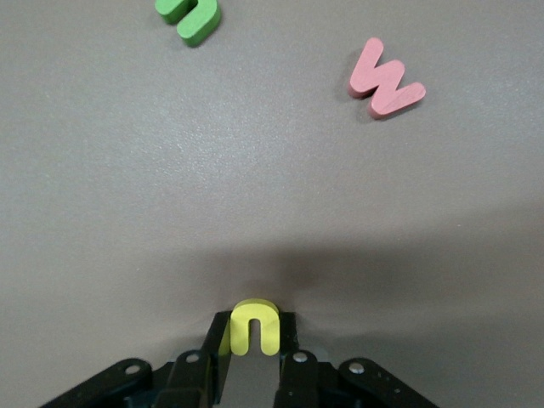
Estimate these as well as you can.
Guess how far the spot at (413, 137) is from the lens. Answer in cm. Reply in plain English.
The spot at (413, 137) appears at a camera distance of 15.4 cm.
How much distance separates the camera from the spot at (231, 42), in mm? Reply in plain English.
The depth of the spot at (231, 42) is 153 mm.
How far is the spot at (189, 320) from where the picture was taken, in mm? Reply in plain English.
The z-distance from the camera to the spot at (189, 320) is 157 mm.
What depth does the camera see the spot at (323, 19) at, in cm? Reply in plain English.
Along the camera's viewing axis, the spot at (323, 19) is 15.3 cm out.
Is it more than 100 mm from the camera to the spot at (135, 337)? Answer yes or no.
Yes
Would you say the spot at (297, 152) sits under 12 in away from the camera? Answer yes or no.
Yes
